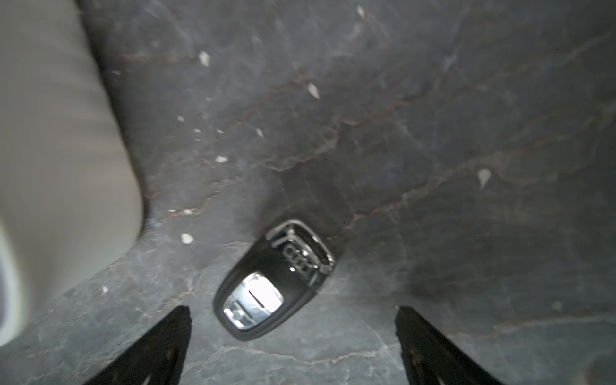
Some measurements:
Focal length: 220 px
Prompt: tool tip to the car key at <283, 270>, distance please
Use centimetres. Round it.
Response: The fingertips are 2 cm from the car key at <283, 270>.

